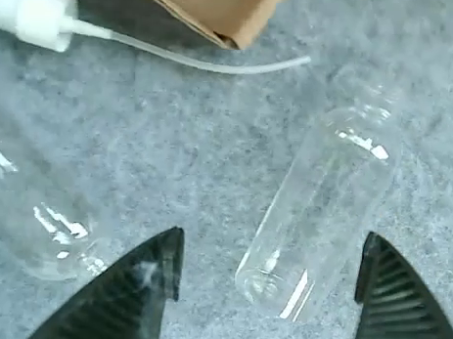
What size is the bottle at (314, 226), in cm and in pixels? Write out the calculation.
Actual size ≈ 12.7 cm
Edges: (270, 311), (386, 89)
Apparent size = √((386 − 270)² + (311 − 89)²) = 250 px
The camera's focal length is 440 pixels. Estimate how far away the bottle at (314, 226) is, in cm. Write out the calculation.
Depth = focal length × actual size ÷ apparent size = 440 × 12.7 ÷ 250 = 22.4 cm
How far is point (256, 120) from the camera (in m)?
0.205
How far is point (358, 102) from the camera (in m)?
0.207
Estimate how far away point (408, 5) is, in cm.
19.9
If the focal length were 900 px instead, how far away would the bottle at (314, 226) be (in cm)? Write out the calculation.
Depth = focal length × actual size ÷ apparent size = 900 × 12.7 ÷ 250 = 45.7 cm
